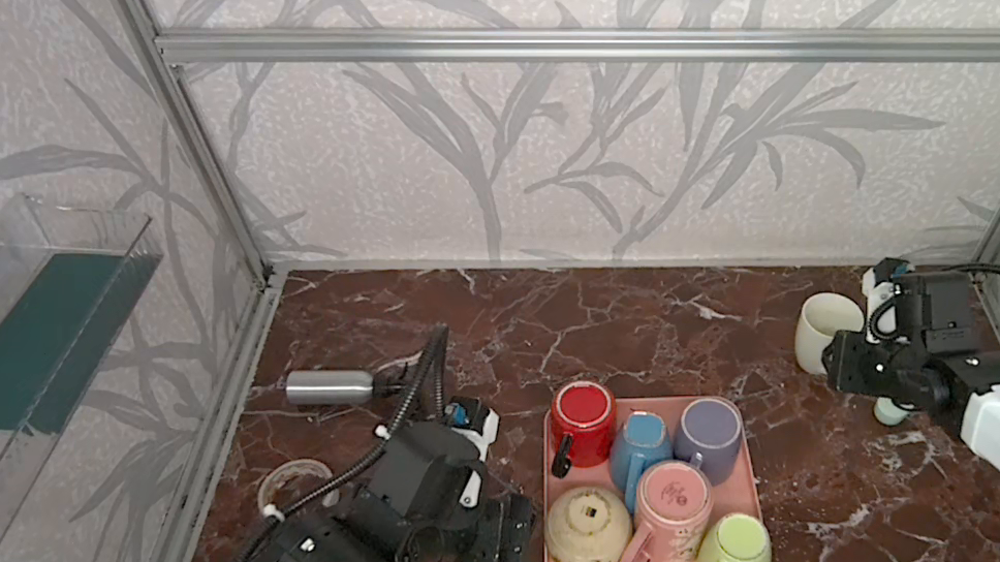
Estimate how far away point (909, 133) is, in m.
1.104
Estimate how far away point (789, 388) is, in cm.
109.0
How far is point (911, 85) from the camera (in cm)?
104.7
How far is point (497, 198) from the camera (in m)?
1.185
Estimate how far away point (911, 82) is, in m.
1.044
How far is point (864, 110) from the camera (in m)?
1.073
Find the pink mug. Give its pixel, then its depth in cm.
(674, 493), 85.4 cm
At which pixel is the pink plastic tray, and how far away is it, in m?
(738, 494), 0.982 m
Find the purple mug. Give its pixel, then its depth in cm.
(710, 427), 94.6 cm
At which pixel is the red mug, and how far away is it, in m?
(583, 409), 0.961 m
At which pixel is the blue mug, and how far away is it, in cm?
(643, 437), 91.0 cm
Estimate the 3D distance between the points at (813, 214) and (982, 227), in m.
0.276
